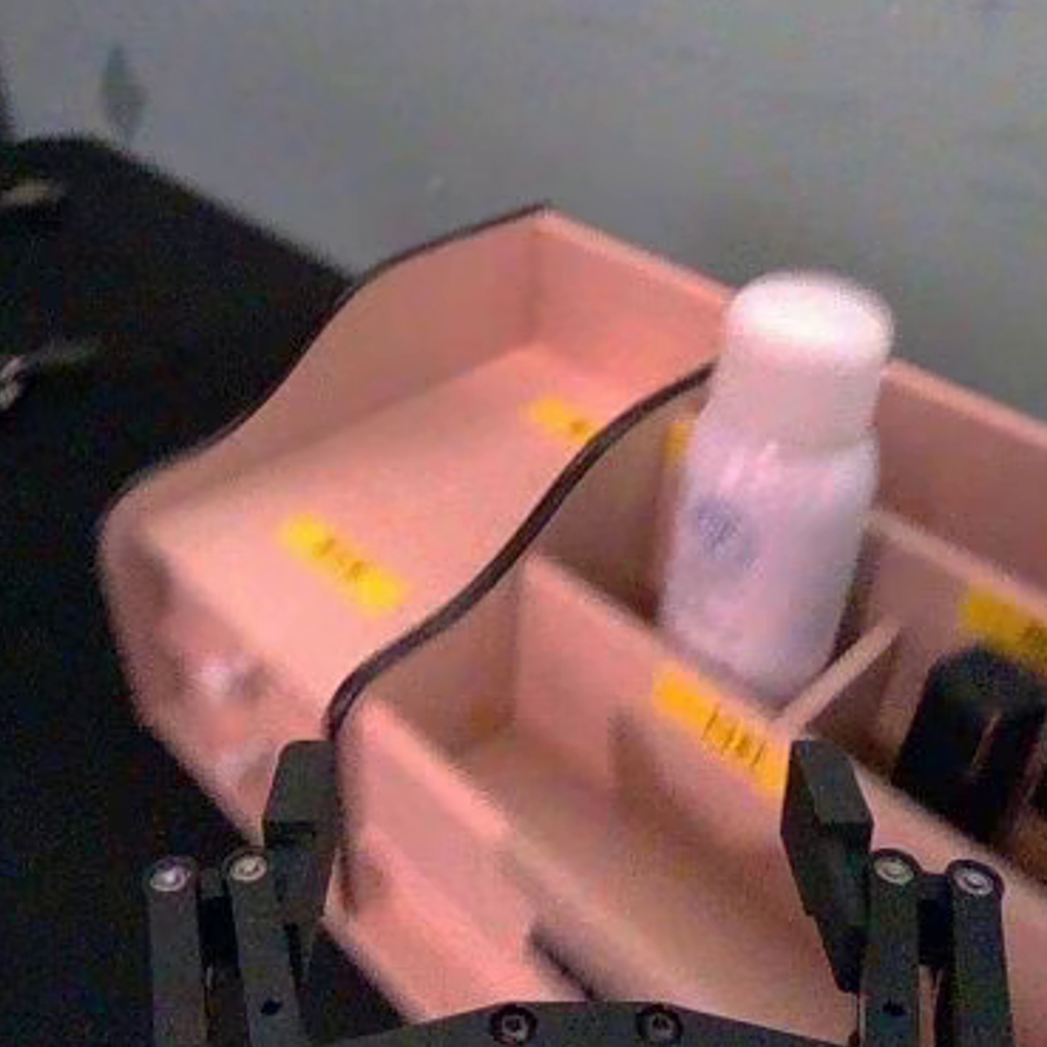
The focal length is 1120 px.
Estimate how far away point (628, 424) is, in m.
0.309
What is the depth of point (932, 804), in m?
0.253
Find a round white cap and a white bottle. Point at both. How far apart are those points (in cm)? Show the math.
Round white cap: pixel (810, 336), depth ≈ 22.8 cm
White bottle: pixel (778, 486), depth ≈ 24.1 cm
Gap in the image plane ≈ 3.2 cm
Depth gap = 24.1 - 22.8 = 1.3 cm
Straight-line distance = sqrt(gap in the image plane^2 + depth gap^2) = sqrt(3.2^2 + 1.3^2) = 3.5 cm
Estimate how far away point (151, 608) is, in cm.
35.3
